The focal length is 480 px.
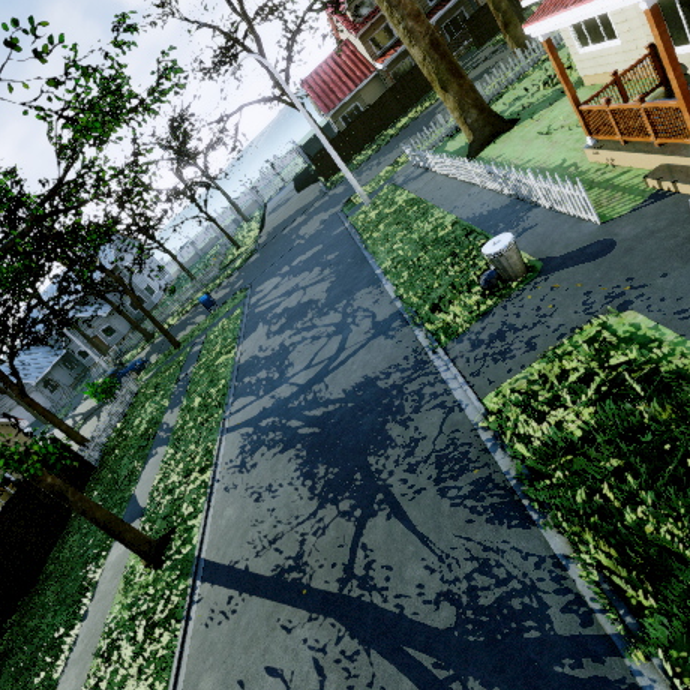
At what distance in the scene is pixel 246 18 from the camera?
3516 centimetres

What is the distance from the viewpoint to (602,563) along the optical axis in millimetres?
5599

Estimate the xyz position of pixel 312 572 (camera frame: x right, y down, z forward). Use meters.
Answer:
(-0.57, 3.92, 8.03)

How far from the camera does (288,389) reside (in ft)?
46.9

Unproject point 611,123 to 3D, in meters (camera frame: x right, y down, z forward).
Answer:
(5.60, -4.69, 11.31)

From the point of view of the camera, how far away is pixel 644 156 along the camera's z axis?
10645 millimetres

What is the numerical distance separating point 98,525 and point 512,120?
18869mm

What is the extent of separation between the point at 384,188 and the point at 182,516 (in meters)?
18.7

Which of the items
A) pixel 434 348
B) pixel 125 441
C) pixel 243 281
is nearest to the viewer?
pixel 434 348

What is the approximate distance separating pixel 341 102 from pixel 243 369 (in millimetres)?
32175

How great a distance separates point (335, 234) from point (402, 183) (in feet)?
13.2

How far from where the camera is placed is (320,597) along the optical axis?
24.6ft

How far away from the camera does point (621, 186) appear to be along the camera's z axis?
36.1ft

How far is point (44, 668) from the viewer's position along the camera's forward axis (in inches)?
407

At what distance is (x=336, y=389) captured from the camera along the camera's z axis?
12.4m

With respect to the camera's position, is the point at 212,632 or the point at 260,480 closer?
the point at 212,632

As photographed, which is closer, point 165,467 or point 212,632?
point 212,632

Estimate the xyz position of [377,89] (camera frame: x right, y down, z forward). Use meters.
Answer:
(2.46, -21.51, 42.59)

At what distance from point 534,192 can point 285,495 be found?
30.7ft

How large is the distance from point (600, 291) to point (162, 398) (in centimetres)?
1913

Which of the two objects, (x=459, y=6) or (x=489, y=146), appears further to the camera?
(x=459, y=6)

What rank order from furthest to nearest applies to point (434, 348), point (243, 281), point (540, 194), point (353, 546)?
point (243, 281), point (540, 194), point (434, 348), point (353, 546)

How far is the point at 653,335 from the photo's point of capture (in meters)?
7.52
